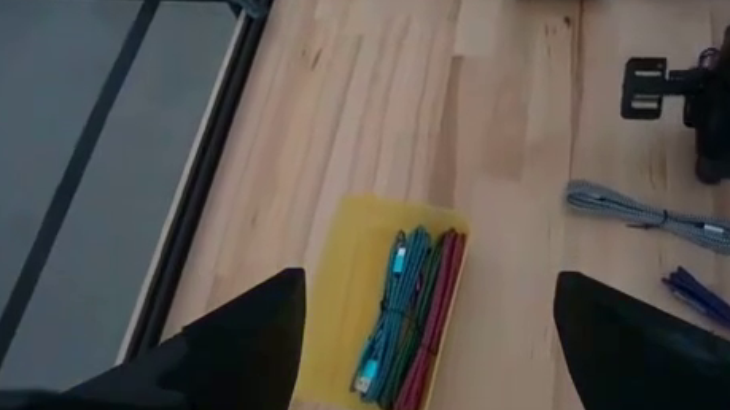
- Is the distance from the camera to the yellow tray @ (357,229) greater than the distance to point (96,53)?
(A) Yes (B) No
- B
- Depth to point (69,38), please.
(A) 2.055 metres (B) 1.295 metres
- A
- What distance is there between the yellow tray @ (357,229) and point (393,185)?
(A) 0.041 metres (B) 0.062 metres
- B
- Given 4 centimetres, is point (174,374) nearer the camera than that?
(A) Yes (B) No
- B
